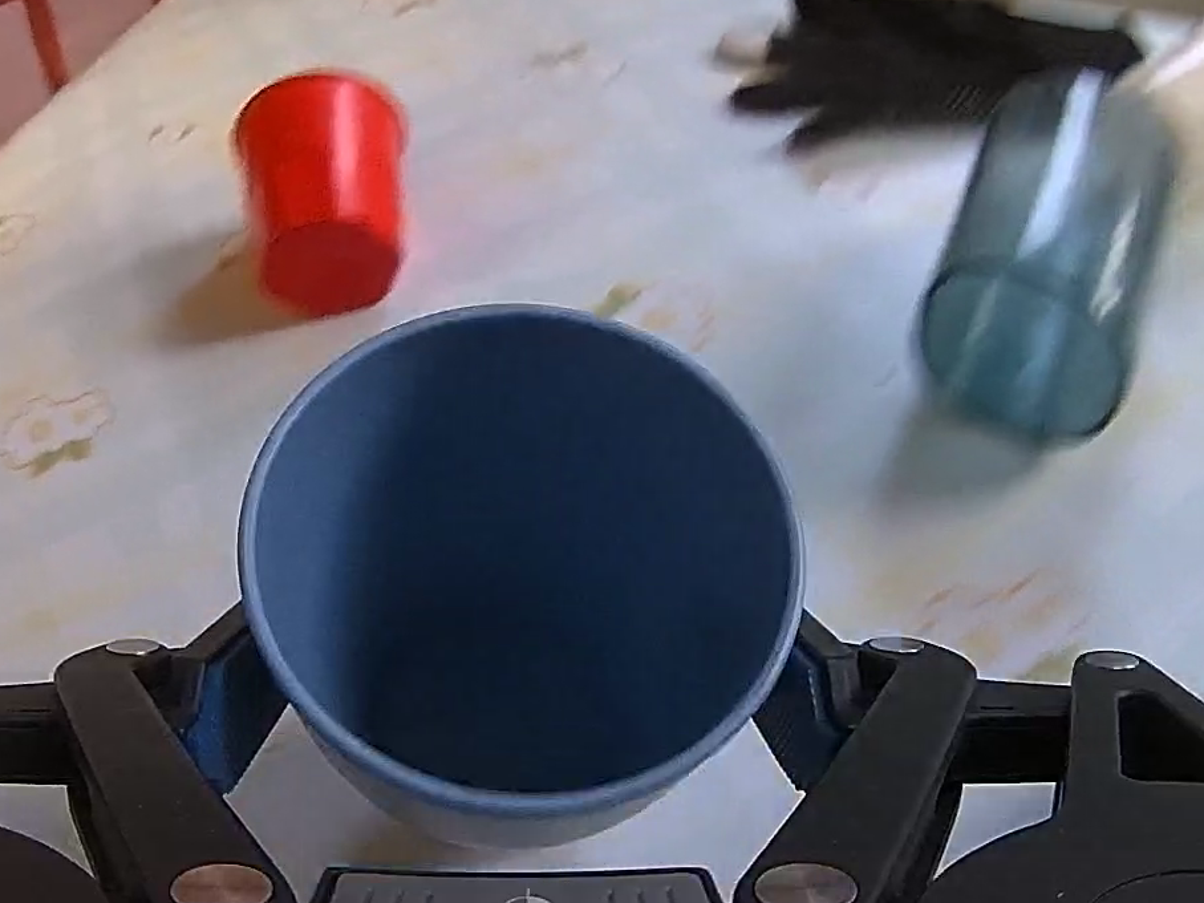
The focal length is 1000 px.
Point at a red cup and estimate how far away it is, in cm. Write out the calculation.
Location: (321, 142)
Opposite edges: (307, 74), (353, 310)
Apparent size = sqrt((353 - 307)^2 + (310 - 74)^2) = 240 px
Real size ≈ 8.5 cm
Depth = focal length * real size / apparent size = 1000 * 8.5 / 240 = 35.4 cm
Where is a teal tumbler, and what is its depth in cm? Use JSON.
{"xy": [1037, 292], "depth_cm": 22.3}
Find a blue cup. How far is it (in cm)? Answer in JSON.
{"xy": [521, 543], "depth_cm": 14.7}
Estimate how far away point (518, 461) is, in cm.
13.8
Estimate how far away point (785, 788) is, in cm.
20.9
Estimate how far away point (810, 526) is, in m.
0.256
